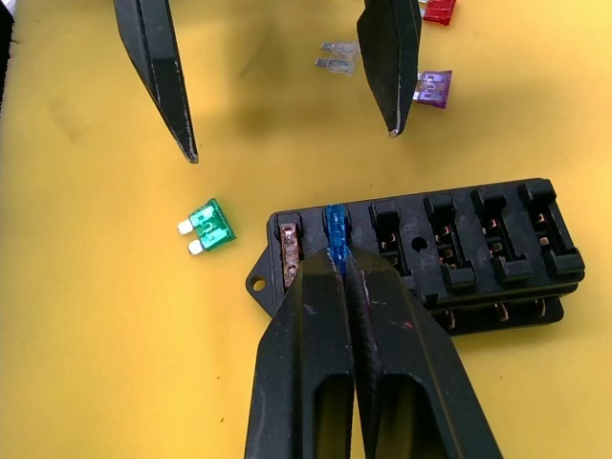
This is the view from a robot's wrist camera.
> Work out how far the blue fuse @ (334, 230) is from the camera's viewpoint. [centimetres] No need to be exact. Answer in JSON.
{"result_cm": 11}
> distance camera point (448, 230)
[centimetres] No need to be exact. Answer in JSON.
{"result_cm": 11}
> point (61, 300) vs point (67, 165), which is further away
Answer in JSON.
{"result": "point (67, 165)"}
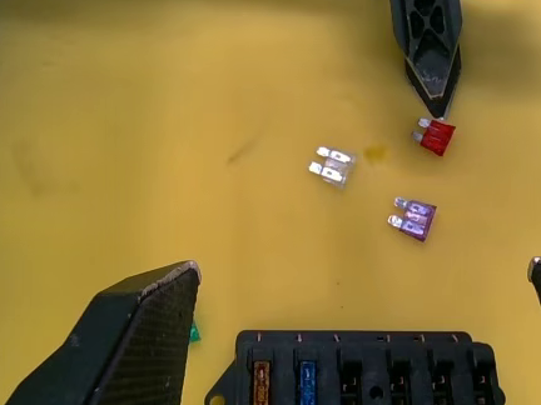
> Work out how far the blue fuse @ (307, 394) is from the camera's viewpoint. [centimetres] No need to be exact. Answer in JSON.
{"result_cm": 15}
> distance camera point (430, 116)
[centimetres] No need to be exact. Answer in JSON.
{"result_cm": 24}
> the amber fuse @ (259, 394) vs point (164, 221), which is further away
Answer in JSON.
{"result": "point (164, 221)"}
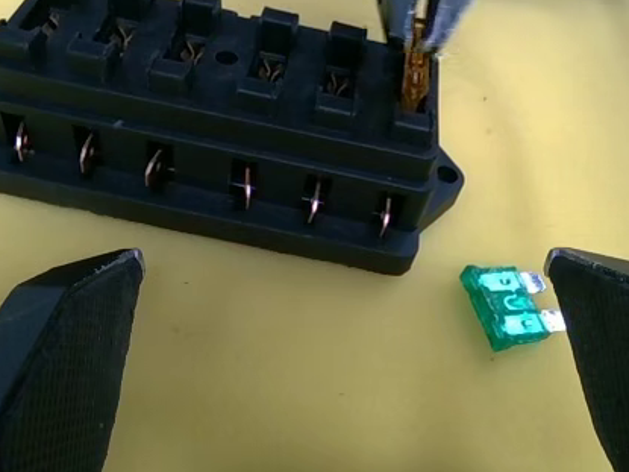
> Work out how far the small yellow fuse @ (416, 82) is from the camera's viewpoint. [centimetres] No need to be exact. Answer in JSON.
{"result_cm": 11}
> distance camera point (108, 97)
[centimetres] No need to be exact. Answer in JSON.
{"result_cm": 11}
> point (482, 155) vs point (487, 320), which is further away
Answer in JSON.
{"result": "point (482, 155)"}
